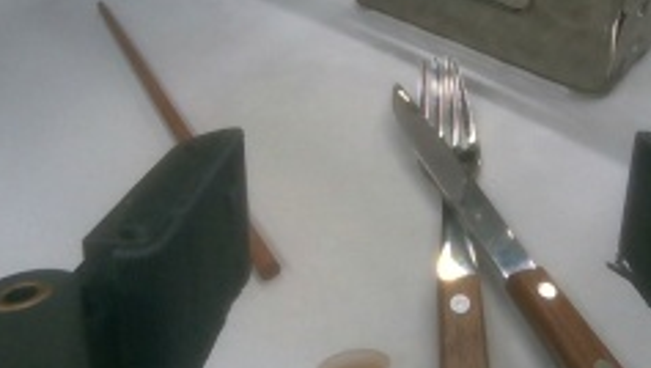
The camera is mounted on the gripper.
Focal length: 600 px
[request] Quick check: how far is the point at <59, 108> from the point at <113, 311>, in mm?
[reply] 273 mm
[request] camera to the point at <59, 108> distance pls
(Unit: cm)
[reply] 31.2 cm
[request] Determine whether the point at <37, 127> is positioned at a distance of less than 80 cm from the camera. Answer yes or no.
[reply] Yes
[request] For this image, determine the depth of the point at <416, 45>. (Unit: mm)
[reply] 289 mm
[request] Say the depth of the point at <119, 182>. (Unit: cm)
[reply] 26.5 cm
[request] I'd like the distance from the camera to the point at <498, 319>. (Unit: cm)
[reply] 18.7 cm
